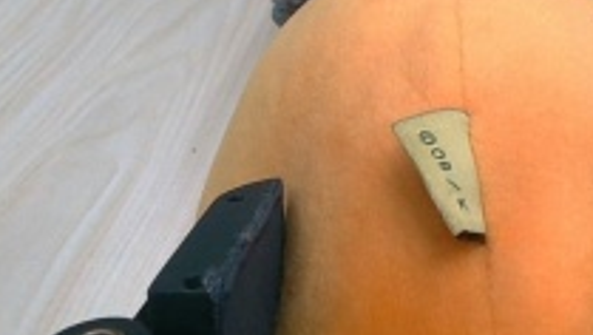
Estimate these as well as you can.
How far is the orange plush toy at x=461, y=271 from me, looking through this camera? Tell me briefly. Approximately 7.4 cm.
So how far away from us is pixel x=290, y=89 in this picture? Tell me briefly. Pixel x=290, y=89 sits about 9.9 cm away.
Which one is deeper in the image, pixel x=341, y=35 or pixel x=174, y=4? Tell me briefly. Looks like pixel x=174, y=4.
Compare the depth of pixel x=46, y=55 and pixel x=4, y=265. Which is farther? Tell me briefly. My answer is pixel x=46, y=55.
